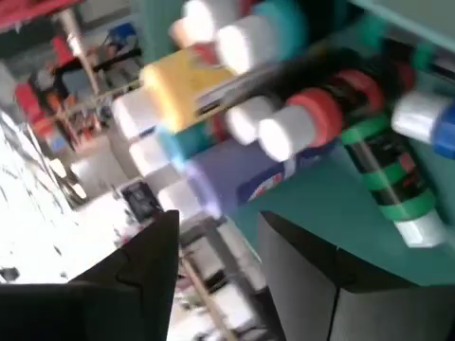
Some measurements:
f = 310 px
Determine the axial distance between the fingertips and the green-banded tube @ (x=399, y=189). About 3 inches.
Do I correct left or right to get aligned with the green-banded tube @ (x=399, y=189)? Right.
Figure out the distance from the fingertips to the bottles @ (x=199, y=85). About 4 inches.
